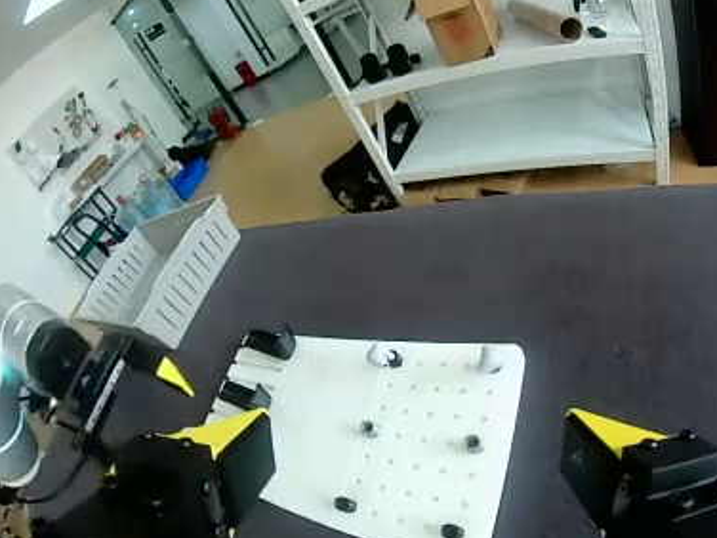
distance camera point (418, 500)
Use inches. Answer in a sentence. That's 9.1 in.
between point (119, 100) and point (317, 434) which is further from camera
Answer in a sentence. Point (119, 100) is further.
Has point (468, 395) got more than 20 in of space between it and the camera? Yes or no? No.
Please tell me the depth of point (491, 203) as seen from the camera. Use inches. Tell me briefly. Around 15.6 in.
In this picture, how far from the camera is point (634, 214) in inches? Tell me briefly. Close to 11.6 in.
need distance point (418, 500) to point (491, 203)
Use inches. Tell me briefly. Looks like 11.5 in.
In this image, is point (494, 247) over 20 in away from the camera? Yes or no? No.
